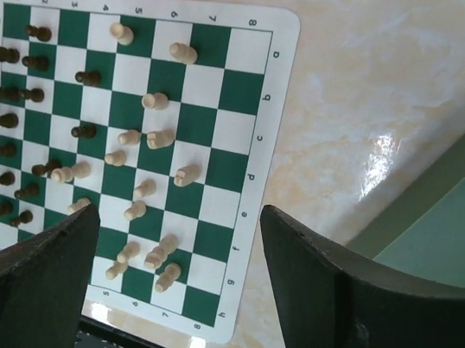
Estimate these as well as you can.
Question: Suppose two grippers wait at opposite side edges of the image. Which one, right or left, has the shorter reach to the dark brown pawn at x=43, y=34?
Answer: left

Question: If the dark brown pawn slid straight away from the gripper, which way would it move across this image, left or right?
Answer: left

